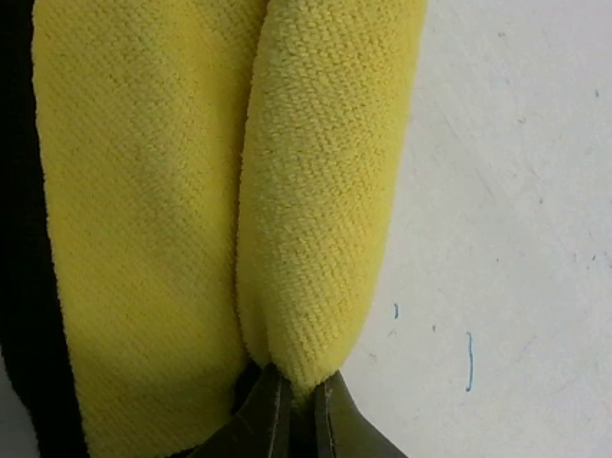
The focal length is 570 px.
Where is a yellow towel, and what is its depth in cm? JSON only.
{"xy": [200, 213], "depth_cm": 12.7}
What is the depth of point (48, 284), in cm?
12.6
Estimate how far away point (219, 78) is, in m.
0.126
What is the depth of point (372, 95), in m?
0.122
